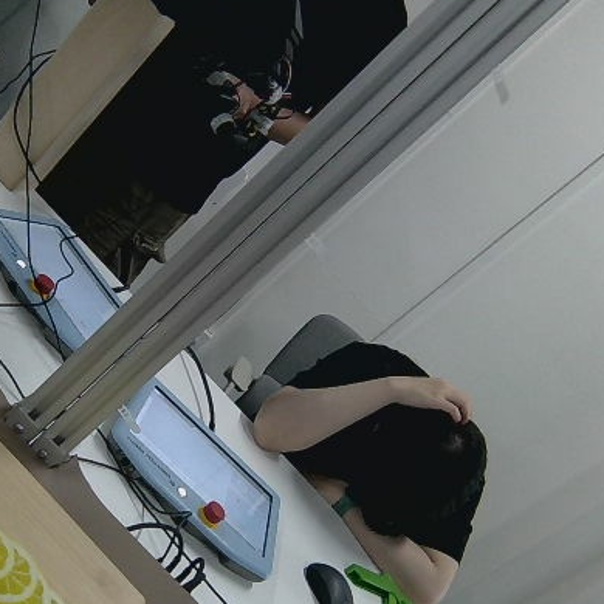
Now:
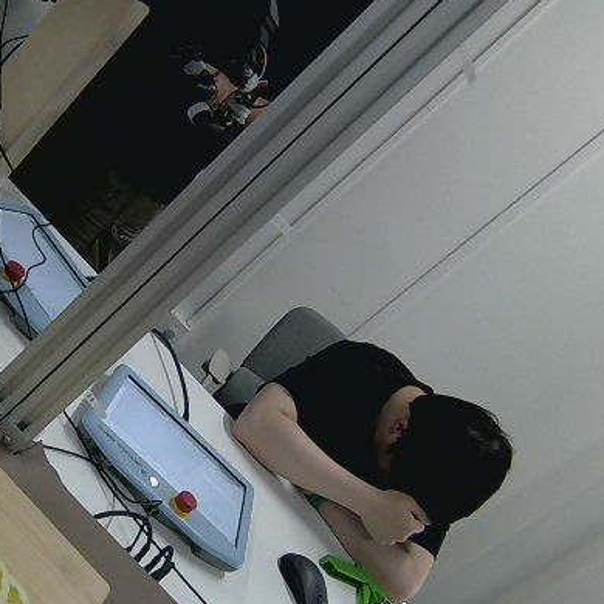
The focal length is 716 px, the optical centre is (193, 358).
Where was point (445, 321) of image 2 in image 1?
[467, 327]
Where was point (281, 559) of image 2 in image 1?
[307, 569]
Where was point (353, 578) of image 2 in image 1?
[379, 587]
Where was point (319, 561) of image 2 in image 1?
[345, 570]
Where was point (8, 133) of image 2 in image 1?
[36, 147]
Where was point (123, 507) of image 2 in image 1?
[153, 518]
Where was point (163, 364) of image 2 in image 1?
[188, 374]
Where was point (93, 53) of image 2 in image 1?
[120, 67]
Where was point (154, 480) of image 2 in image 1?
[182, 491]
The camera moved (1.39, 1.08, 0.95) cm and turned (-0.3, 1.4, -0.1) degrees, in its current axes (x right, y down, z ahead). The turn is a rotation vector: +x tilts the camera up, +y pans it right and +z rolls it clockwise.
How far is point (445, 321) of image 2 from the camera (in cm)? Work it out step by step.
Same point in image 1: (467, 327)
Lens distortion: small
With the camera's turn undone = (467, 327) rotated by (0.3, -1.4, 0.1) degrees = (447, 324)
Shift in y = 324 - 321 = 3 px, too small to triangulate
Depth: about 241.2 cm
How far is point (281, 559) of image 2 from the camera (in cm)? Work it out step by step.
Same point in image 1: (307, 569)
Lens distortion: small
With the camera's turn undone = (307, 569) rotated by (0.3, -1.4, 0.1) degrees = (289, 564)
Shift in x = 289 - 281 = 8 px, too small to triangulate
Depth: about 111.8 cm
